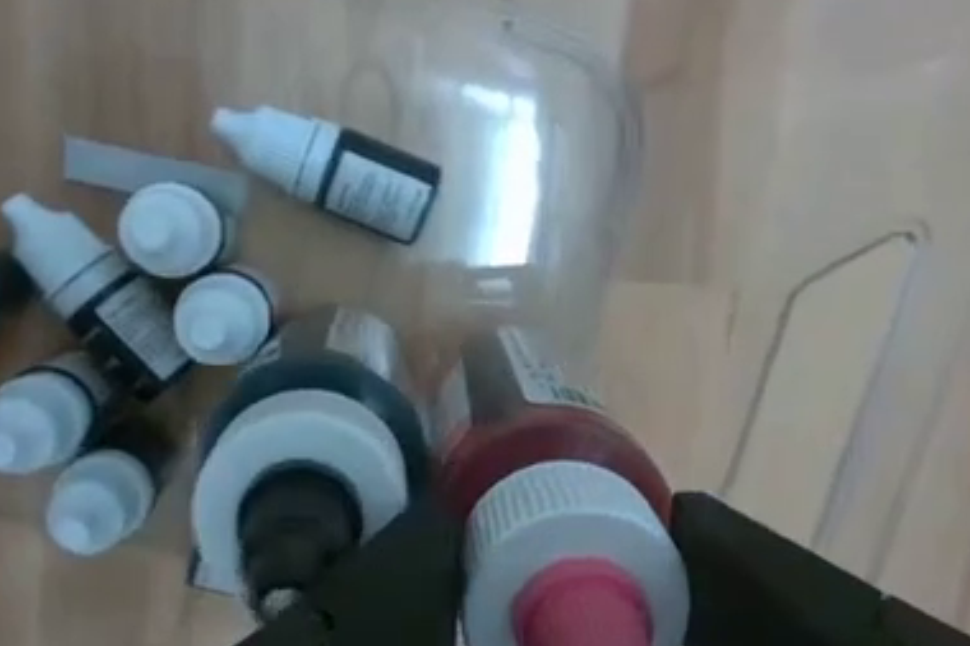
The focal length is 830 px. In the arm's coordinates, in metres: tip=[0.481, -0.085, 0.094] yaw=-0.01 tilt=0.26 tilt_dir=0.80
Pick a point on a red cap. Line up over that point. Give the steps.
Red cap: at (580, 619)
Going straight down, the gripper lands at: (564, 519)
Offset right in the picture ≈ -0.005 m
Offset up in the picture ≈ -0.002 m
Picture right, in the arm's axes = (cos(yaw), sin(yaw)) = (cos(-0.01), sin(-0.01)) = (1.000, -0.010)
Picture up, in the arm's axes = (-sin(yaw), cos(yaw)) = (0.010, 1.000)
Move = offset right × picture right + offset up × picture up = -0.005 × (1.000, -0.010) + (-0.002) × (0.010, 1.000) = (-0.005, -0.002) m
Target = tip + move = (0.481, -0.085) + (-0.005, -0.002) = (0.476, -0.087) m
Length of the move = √((-0.005)² + (-0.002)²) = 0.005 m
Lined up already (within 0.02 m)? 0.005 < 0.02, so yes
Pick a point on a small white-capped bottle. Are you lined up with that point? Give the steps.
Small white-capped bottle: at (172, 223)
Going straight down, the gripper lands at: (564, 519)
Offset right in the picture ≈ -0.057 m
Offset up in the picture ≈ 0.039 m
Picture right, in the arm's axes = (cos(yaw), sin(yaw)) = (cos(-0.01), sin(-0.01)) = (1.000, -0.010)
Picture up, in the arm's axes = (-sin(yaw), cos(yaw)) = (0.010, 1.000)
Move = offset right × picture right + offset up × picture up = -0.057 × (1.000, -0.010) + 0.039 × (0.010, 1.000) = (-0.057, 0.040) m
Target = tip + move = (0.481, -0.085) + (-0.057, 0.040) = (0.424, -0.045) m
Length of the move = √((-0.057)² + 0.040²) = 0.070 m
Lined up (within 0.02 m)? 0.070 ≥ 0.02, so no
